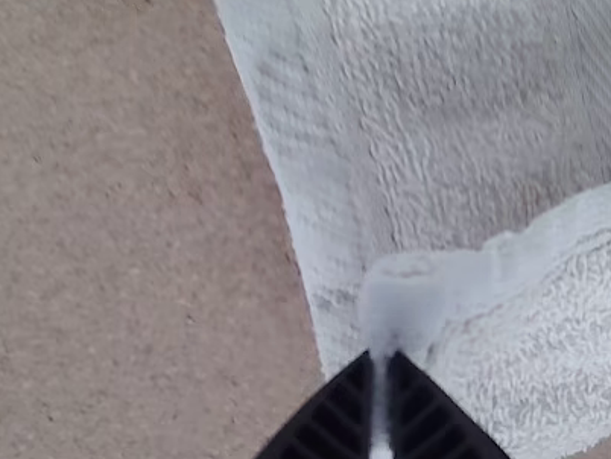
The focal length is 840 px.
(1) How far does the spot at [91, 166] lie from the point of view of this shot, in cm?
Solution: 18.3 cm
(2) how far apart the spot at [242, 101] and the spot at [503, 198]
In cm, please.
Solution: 6.2 cm
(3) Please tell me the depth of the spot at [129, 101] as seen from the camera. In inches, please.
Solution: 7.2 in
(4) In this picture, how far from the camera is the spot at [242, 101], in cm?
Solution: 18.3 cm
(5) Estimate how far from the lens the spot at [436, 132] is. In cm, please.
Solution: 15.4 cm
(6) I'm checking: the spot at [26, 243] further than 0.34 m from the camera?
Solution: No
